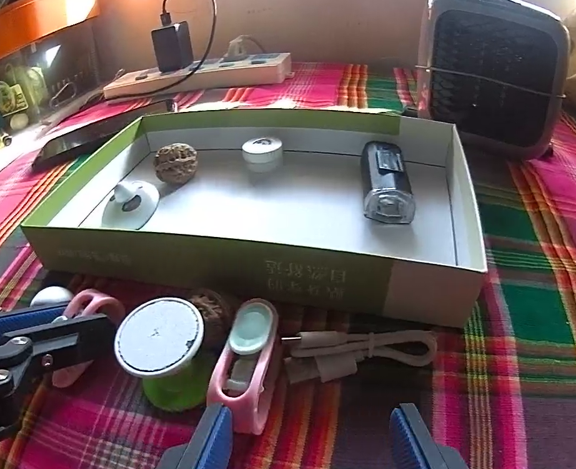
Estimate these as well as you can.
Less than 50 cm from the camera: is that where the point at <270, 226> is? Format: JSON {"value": true}
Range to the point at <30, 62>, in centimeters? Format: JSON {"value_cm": 46.8}
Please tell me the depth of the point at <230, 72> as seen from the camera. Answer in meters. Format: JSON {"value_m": 0.443}
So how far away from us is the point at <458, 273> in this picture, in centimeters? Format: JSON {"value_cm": 13.4}
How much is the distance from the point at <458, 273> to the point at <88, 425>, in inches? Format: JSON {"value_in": 6.3}
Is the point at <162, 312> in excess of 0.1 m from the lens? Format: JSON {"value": true}
